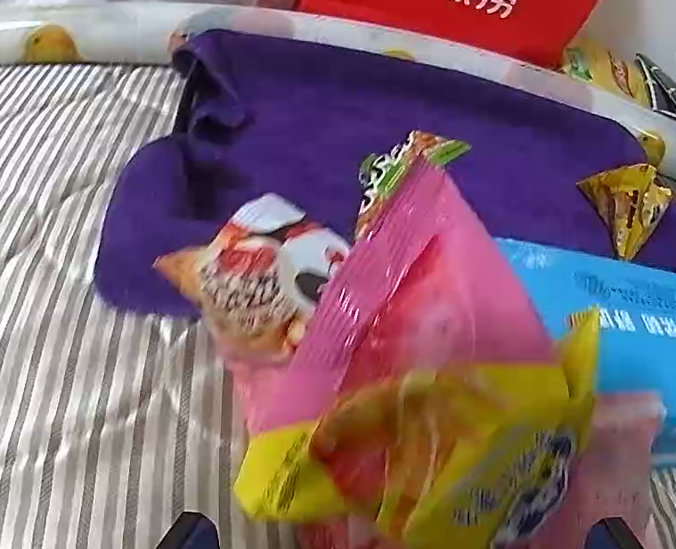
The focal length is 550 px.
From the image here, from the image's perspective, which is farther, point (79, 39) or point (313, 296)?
point (79, 39)

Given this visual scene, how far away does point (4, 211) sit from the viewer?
244mm

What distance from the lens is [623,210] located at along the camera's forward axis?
317 millimetres

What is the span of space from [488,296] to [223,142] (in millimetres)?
218

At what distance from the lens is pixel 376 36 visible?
37.1cm

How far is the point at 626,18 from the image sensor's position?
50.5 cm

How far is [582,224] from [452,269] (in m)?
0.25

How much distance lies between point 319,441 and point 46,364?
0.416 feet

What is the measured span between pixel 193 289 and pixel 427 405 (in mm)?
71

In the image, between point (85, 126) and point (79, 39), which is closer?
point (85, 126)

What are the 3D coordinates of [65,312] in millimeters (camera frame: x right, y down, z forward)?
(-115, 11, 211)

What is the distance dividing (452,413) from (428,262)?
0.04 m

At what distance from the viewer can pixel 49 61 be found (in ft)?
1.12

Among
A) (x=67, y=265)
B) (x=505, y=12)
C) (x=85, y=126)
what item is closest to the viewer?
(x=67, y=265)

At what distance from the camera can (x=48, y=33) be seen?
32.0 centimetres

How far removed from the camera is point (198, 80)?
11.92 inches

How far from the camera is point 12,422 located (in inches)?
6.76

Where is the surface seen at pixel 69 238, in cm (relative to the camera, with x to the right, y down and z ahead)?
(-12.9, -2.2, 24.1)

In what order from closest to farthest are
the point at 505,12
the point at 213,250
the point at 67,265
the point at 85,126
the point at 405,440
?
the point at 405,440, the point at 213,250, the point at 67,265, the point at 85,126, the point at 505,12

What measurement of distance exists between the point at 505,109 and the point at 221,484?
34.2 cm

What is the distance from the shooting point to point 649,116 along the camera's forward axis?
440 mm

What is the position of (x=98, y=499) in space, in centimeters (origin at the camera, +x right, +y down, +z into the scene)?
(-8.3, 7.1, 16.0)
